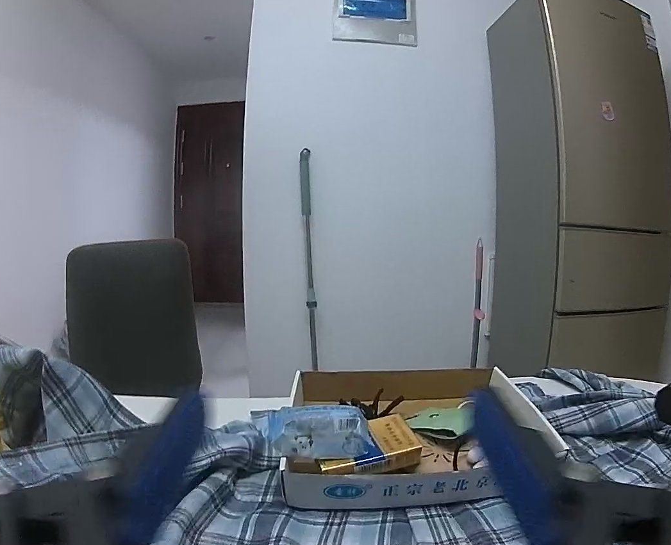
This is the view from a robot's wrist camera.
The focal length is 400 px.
### I need the depth offset of the spot at (359, 39) relative to the spot at (502, 451), please. Report lengths in metres. A rough figure will do. Use a full sentence.
Behind the spot at (502, 451), at a greater camera distance, sits the spot at (359, 39), by 1.2 meters.

### how far away is the spot at (199, 150) from the camera in this shot
Report lengths in metres. A rough figure will do. Use a full sentence.
The z-distance from the camera to the spot at (199, 150) is 3.8 meters.

### Depth to the spot at (155, 197), please. Report lengths in metres. A rough figure will do. Use a full sentence.
The spot at (155, 197) is at a depth of 3.5 meters.

### So how far away from us is the spot at (363, 305) in this picture? Report lengths in metres. A rough figure will do. Use a full sentence.
In camera coordinates, the spot at (363, 305) has a depth of 1.5 meters.

### What distance is the spot at (456, 305) from the camera at? Report lengths in metres. A rough figure will do. Use a full sentence.
Judging by eye, the spot at (456, 305) is 1.5 meters from the camera.

### Measure the spot at (155, 197) to the spot at (502, 451), straight line. Report lengths in metres. A rough figure will do. Use a full sentence.
A string stretched from the spot at (155, 197) to the spot at (502, 451) would measure 3.9 meters.

### Is the separation between the spot at (256, 201) and the camera under 0.6 meters? Yes or no?
No

